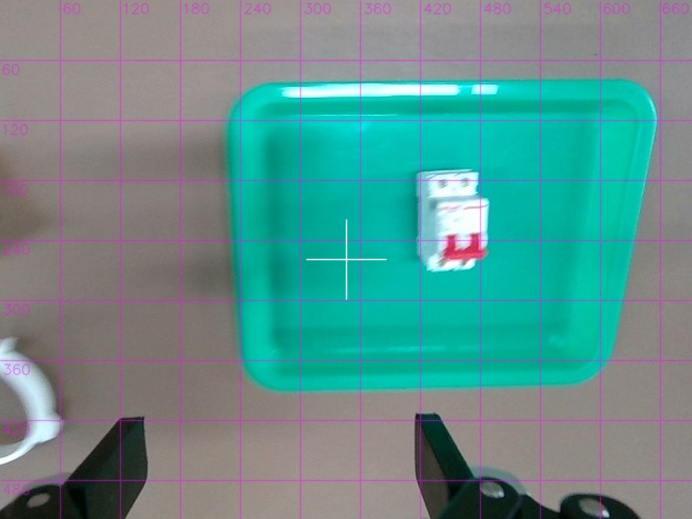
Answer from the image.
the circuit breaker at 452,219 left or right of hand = Right.
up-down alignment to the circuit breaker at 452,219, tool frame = 6.4cm up.
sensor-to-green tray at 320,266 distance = 42.0cm.
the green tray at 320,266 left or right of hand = Right.
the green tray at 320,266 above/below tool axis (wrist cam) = 1.9cm up.
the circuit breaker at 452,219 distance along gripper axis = 18.7cm.
